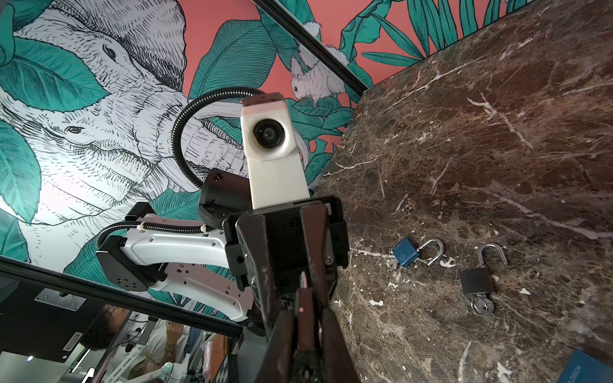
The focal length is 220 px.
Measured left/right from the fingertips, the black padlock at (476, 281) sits eight inches right.
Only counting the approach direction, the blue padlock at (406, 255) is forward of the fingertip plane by eight inches.
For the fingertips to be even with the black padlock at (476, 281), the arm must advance five inches.
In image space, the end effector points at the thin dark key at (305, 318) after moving up.
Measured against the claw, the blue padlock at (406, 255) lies right.
